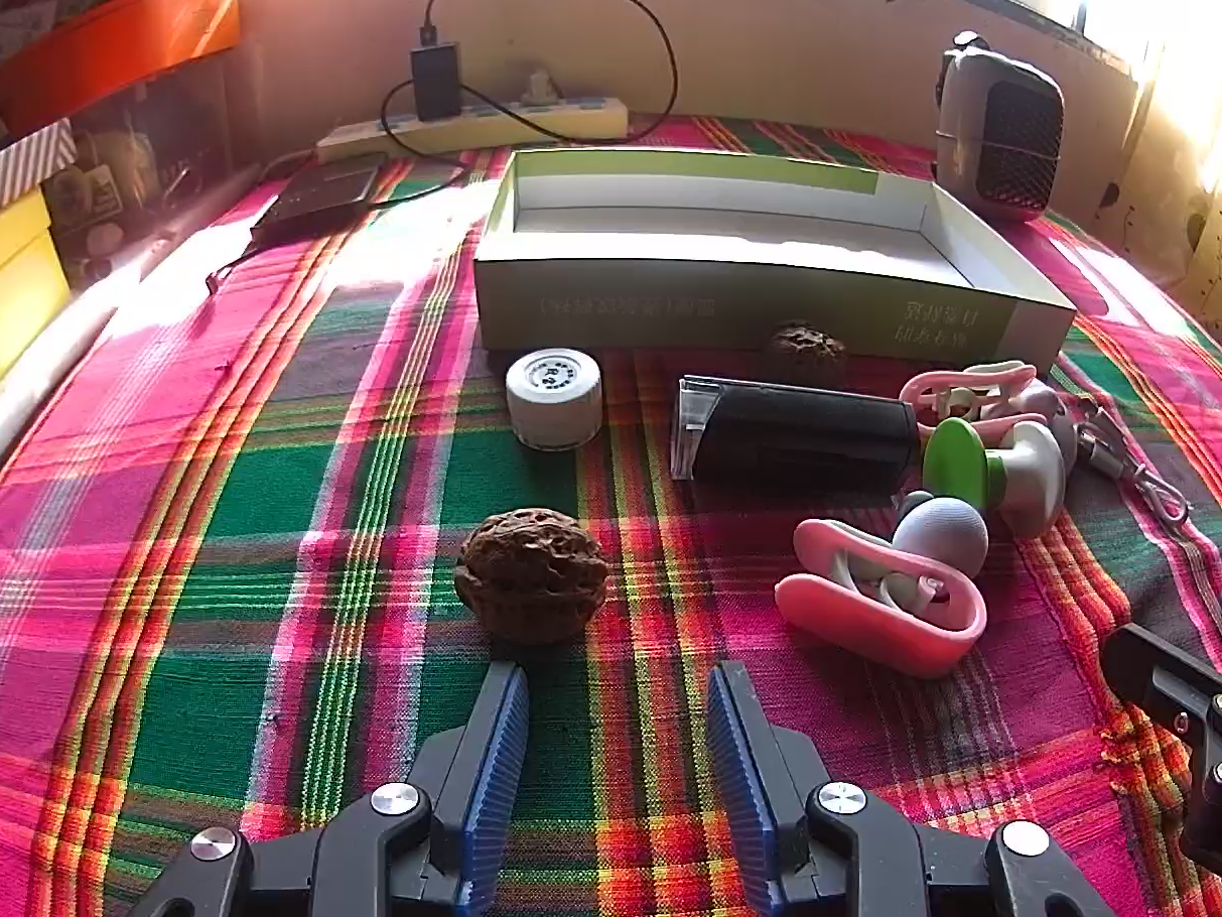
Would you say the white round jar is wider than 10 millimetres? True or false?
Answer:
True
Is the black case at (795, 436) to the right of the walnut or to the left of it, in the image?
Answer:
Right
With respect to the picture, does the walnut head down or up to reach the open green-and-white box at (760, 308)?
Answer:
Up
